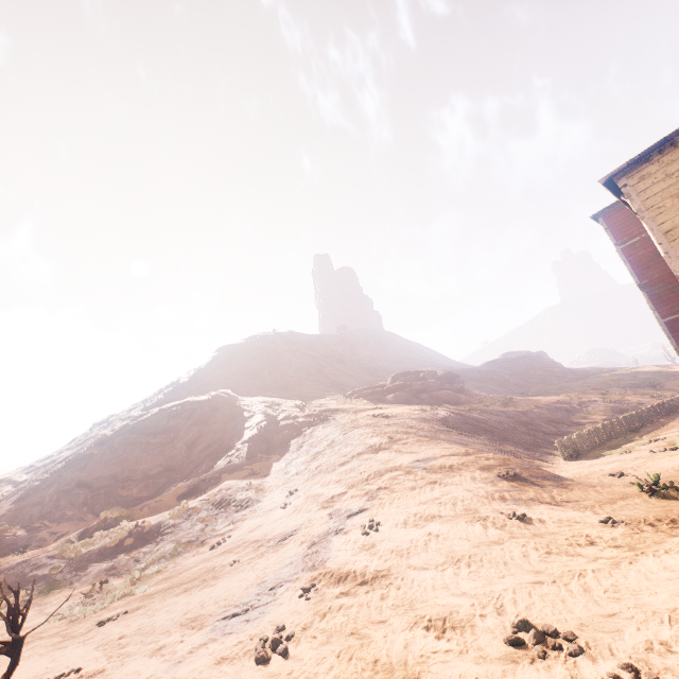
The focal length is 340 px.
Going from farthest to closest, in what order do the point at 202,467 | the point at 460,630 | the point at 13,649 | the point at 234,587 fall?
the point at 202,467 → the point at 234,587 → the point at 13,649 → the point at 460,630

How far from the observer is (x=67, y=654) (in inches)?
295

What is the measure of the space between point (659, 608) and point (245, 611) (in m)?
6.93

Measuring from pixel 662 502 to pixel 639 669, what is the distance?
21.1 ft

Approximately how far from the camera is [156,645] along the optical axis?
670 cm

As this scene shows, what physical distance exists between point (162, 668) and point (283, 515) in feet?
23.8

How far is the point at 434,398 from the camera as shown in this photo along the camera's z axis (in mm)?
31281

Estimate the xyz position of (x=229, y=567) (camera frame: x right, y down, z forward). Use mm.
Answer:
(-3277, 6792, 10133)

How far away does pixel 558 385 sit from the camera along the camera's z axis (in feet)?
162

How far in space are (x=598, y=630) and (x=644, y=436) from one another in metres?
18.3

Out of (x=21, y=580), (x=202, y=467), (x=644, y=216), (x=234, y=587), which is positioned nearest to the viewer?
(x=644, y=216)

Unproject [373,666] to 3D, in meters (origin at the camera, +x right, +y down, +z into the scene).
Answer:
(0.44, 4.20, 4.36)

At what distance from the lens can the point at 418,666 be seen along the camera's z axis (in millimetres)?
4137

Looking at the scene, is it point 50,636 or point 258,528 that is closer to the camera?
point 50,636

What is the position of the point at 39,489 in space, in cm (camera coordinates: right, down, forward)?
(-2051, 1027, 2323)

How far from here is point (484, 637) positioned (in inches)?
174

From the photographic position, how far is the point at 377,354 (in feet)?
239

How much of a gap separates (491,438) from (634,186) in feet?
46.3

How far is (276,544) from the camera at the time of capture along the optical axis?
10.4m

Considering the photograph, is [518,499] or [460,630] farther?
[518,499]

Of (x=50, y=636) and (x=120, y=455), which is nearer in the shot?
(x=50, y=636)

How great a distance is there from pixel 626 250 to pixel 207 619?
71.4ft

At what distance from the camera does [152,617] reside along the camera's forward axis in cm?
830
